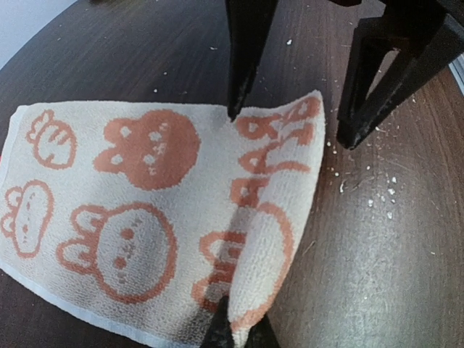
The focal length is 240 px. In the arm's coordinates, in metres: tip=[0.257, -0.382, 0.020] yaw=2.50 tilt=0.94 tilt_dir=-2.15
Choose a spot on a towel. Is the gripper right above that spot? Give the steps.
Towel: at (146, 210)
Spot straight below the gripper: (242, 307)
Error right in the image ≈ -0.049 m
Error up in the image ≈ 0.045 m
Image right, in the arm's axes = (cos(yaw), sin(yaw)) = (cos(2.50), sin(2.50)) = (-0.801, 0.598)
Image up, in the arm's axes = (-sin(yaw), cos(yaw)) = (-0.598, -0.801)
Move = error right × image right + error up × image up = -0.049 × (-0.801, 0.598) + 0.045 × (-0.598, -0.801) = (0.012, -0.065) m
New position = tip + move = (0.257, -0.382) + (0.012, -0.065) = (0.269, -0.447) m
Distance to move = √(0.012² + (-0.065)²) = 0.066 m
Lined up (within 0.02 m)? 0.066 ≥ 0.02, so no
